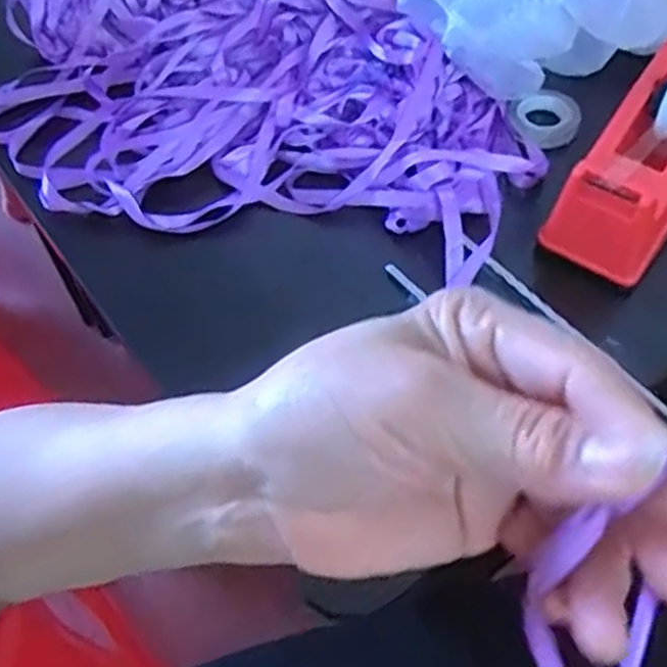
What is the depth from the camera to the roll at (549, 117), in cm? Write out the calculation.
Edge pixels: (508, 116), (581, 116)
Real size across the line of sight ≈ 5.0 cm
Apparent size = 581 − 508 = 73 px
Focal length ≈ 790 px
Distance = focal length × real size / apparent size = 790 × 5.0 / 73 = 54.1 cm
